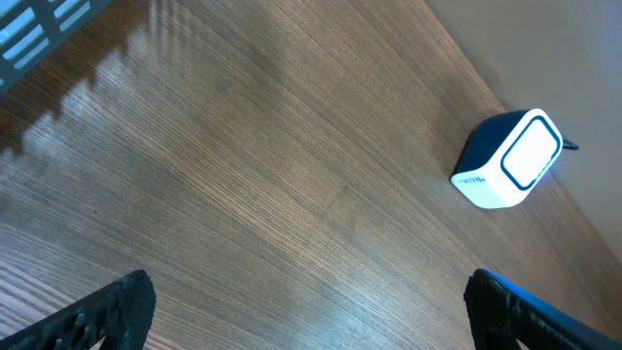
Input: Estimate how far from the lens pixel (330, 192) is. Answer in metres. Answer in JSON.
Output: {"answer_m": 0.353}
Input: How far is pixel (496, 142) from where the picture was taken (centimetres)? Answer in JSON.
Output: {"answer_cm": 39.6}
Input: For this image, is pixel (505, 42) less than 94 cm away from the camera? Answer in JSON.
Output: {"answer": true}
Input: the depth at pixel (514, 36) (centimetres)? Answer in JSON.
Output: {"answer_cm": 41.4}
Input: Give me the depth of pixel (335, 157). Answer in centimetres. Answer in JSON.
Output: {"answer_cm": 35.8}
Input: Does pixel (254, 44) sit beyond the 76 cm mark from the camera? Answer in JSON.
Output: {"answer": false}
